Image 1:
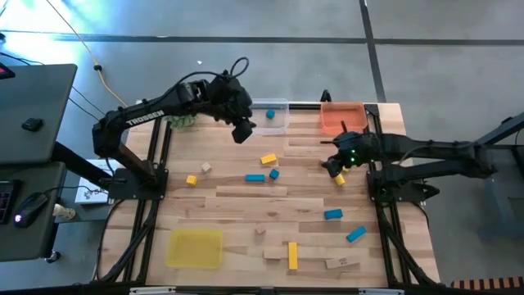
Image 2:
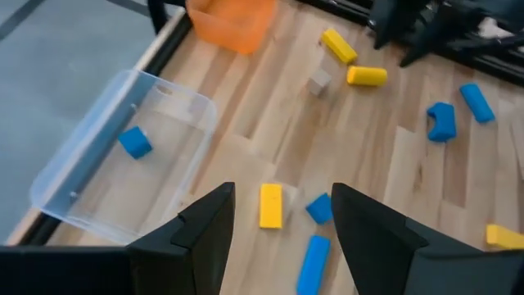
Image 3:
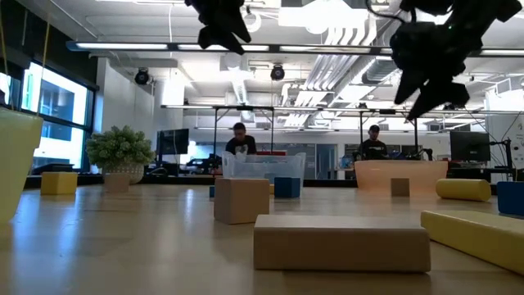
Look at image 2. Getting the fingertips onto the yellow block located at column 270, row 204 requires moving 0.1 cm to the left, 14.1 cm down and 22.4 cm forward.
